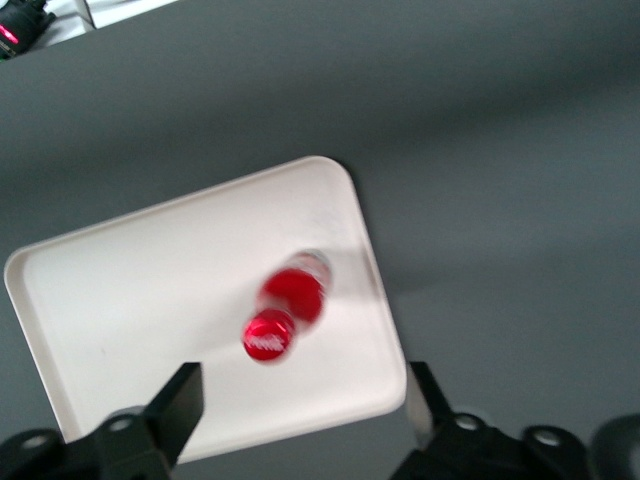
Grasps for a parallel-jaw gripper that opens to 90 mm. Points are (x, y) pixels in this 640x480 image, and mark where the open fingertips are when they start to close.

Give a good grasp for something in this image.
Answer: [[246, 293], [318, 329]]

